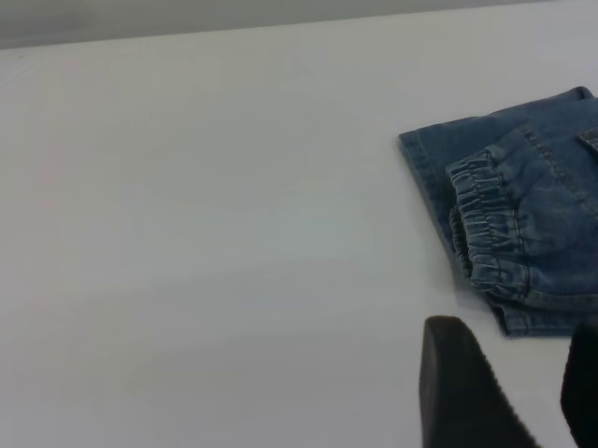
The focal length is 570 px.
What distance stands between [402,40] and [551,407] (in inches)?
17.62

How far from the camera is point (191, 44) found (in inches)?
26.54

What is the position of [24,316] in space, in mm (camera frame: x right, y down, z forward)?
(-224, 69, 463)

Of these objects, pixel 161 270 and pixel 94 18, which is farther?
pixel 94 18

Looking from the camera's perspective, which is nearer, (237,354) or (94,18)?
(237,354)

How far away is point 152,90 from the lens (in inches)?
24.62

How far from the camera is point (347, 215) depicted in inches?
20.80

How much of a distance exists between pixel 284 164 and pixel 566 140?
0.868 feet

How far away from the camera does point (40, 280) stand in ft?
1.583

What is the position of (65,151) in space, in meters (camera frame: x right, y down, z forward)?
(-0.236, -0.079, 0.569)

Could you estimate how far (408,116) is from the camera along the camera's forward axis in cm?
60.8

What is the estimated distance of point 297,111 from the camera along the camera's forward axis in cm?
61.0

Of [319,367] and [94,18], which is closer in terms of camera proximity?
[319,367]

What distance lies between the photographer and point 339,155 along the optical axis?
0.573 meters

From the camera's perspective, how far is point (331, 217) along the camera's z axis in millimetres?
526

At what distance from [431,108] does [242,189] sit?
0.227m

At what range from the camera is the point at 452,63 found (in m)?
0.661

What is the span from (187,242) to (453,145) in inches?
10.65

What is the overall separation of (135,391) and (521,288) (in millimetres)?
306

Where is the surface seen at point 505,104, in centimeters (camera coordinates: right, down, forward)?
(21.5, -13.7, 62.2)

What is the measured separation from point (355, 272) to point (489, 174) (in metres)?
0.150
